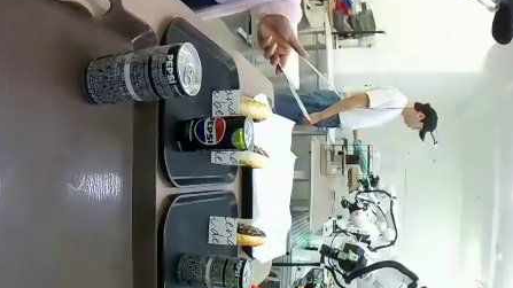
How wide is the can at (156, 72) where the fingers would close on it in cm? Reply in plain English.
That'd be about 4.9cm.
Can u tell how long the can at (156, 72) is
I need it in cm. Reply in plain English.
Estimated 12.2cm.
What is the distance between the can at (156, 72) and the white paper at (223, 227), measured point to point in cm? Reply in plain English.
Roughly 43.4cm.
